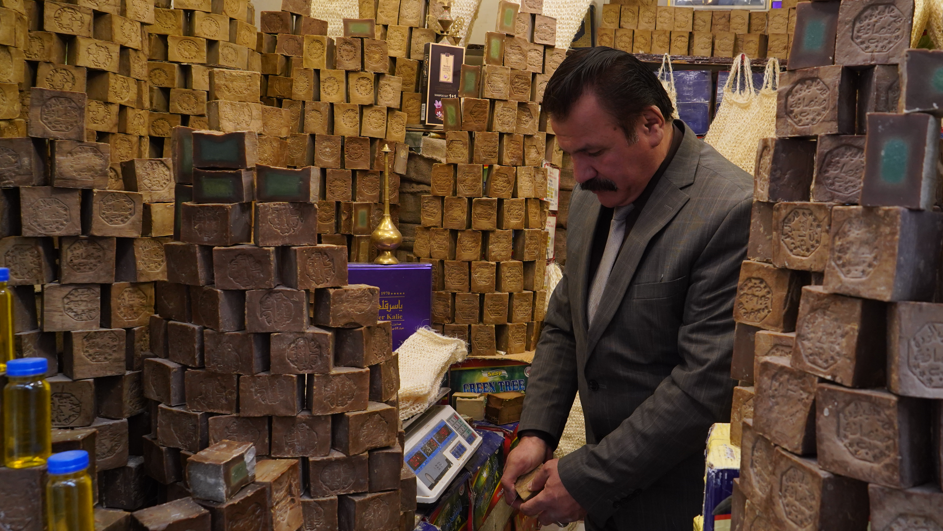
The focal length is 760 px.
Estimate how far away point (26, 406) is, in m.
0.678
